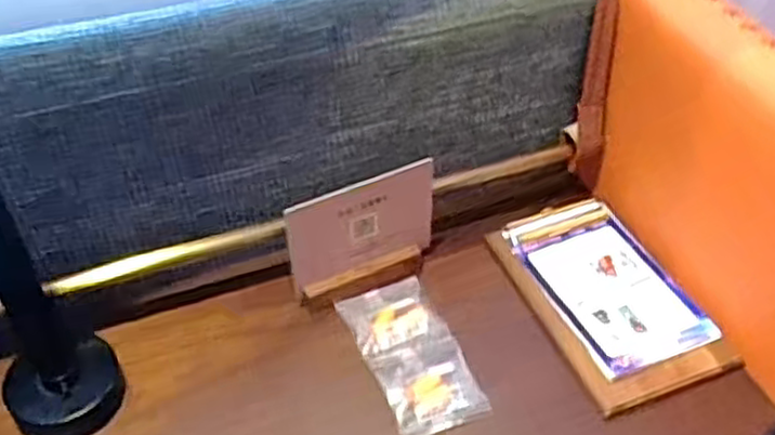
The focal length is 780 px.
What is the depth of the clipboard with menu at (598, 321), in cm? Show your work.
Edges: (547, 209), (674, 391)
Physical size ≈ 17.2 cm
Size in the image = √((674 - 547)² + (391 - 209)²) = 222 px
Distance from the camera = focal length × physical size / size in the image = 780 × 17.2 / 222 = 60.4 cm
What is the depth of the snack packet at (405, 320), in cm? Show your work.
Edges: (334, 304), (450, 332)
Physical size ≈ 8.9 cm
Size in the image = √((450 - 334)² + (332 - 304)²) = 119 px
Distance from the camera = focal length × physical size / size in the image = 780 × 8.9 / 119 = 58.3 cm
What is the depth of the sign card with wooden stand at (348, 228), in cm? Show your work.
Edges: (288, 254), (432, 203)
Physical size ≈ 11.6 cm
Size in the image = √((432 - 288)² + (254 - 203)²) = 153 px
Distance from the camera = focal length × physical size / size in the image = 780 × 11.6 / 153 = 59.1 cm
